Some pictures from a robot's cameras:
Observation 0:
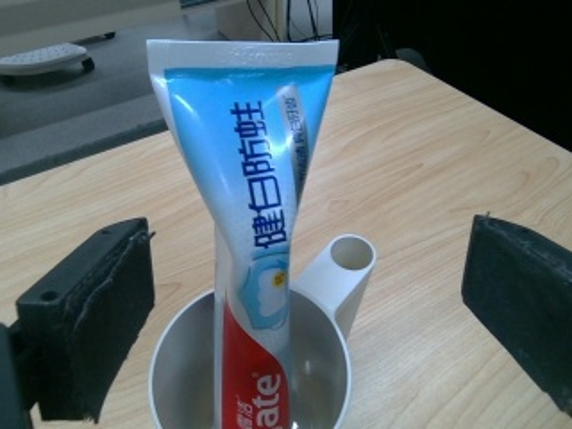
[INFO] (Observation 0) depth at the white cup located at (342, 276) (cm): 17
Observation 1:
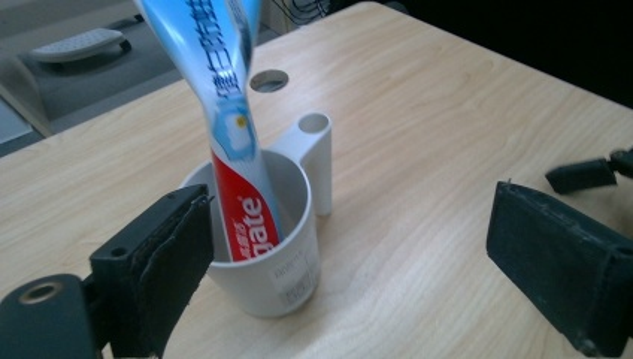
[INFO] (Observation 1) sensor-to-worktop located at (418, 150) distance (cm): 32
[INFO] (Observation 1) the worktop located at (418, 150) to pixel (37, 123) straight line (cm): 155
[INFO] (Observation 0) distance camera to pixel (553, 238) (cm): 32
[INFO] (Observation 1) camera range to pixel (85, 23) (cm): 120
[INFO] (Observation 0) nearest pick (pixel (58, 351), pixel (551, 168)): pixel (58, 351)
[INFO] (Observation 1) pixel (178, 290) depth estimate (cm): 8
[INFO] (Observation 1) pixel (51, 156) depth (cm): 35
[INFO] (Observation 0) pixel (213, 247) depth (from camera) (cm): 31
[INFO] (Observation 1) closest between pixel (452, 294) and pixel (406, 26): pixel (452, 294)
